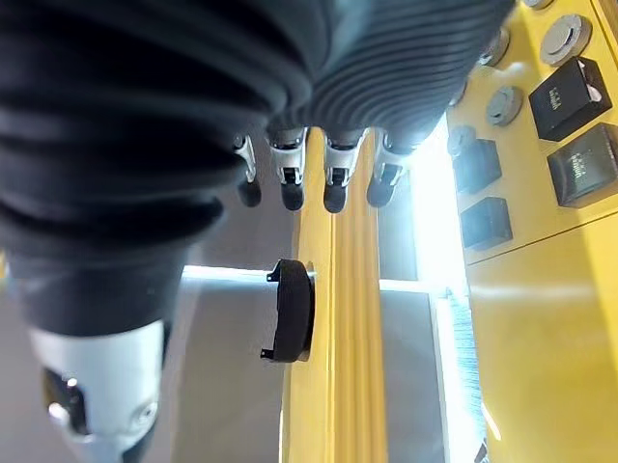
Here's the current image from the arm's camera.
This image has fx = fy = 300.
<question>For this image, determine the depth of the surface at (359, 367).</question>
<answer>281 mm</answer>
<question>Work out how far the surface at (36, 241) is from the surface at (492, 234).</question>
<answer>772 mm</answer>
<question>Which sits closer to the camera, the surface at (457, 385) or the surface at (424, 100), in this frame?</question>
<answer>the surface at (424, 100)</answer>
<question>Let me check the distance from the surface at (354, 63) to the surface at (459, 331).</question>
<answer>993 mm</answer>
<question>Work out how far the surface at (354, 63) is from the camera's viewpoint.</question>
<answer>72 mm</answer>
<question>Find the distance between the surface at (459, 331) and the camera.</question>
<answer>894 mm</answer>
